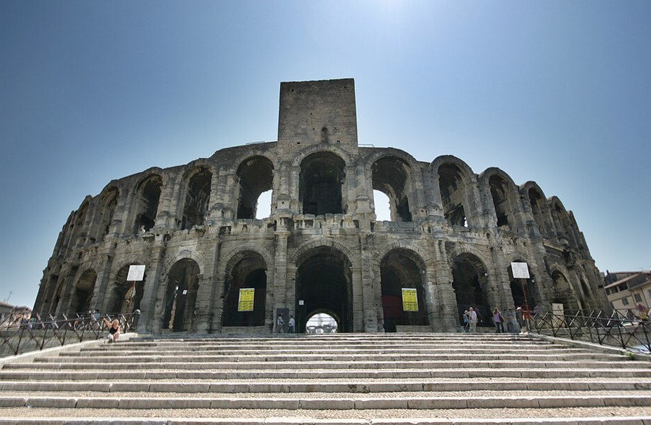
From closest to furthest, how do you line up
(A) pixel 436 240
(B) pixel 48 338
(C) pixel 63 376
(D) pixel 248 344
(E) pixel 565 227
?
1. (C) pixel 63 376
2. (D) pixel 248 344
3. (B) pixel 48 338
4. (A) pixel 436 240
5. (E) pixel 565 227

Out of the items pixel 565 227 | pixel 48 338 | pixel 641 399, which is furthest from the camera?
pixel 565 227

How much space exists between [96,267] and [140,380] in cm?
1645

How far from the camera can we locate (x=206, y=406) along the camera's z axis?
17.9 feet

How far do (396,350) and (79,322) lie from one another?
16596 mm

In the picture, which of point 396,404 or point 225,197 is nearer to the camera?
point 396,404

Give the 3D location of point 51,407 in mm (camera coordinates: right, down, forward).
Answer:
(-4771, 3392, 5666)

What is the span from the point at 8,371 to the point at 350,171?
637 inches

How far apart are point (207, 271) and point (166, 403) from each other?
39.1ft

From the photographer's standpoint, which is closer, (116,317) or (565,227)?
(116,317)

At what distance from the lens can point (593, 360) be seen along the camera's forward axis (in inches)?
336

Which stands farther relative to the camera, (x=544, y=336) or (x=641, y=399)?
(x=544, y=336)

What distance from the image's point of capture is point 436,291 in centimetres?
1680

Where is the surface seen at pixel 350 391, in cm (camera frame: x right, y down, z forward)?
(45, 326, 610)

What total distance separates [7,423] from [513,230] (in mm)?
22984

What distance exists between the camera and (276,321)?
1511 centimetres

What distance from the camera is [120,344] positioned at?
10.6m

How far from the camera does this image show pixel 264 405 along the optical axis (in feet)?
17.8

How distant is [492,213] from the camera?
19.5m

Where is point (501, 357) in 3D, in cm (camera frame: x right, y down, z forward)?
(441, 364, 852)

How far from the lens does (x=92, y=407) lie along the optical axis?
5585 millimetres

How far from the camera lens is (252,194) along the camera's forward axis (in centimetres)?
2440

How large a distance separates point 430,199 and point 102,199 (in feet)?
71.5
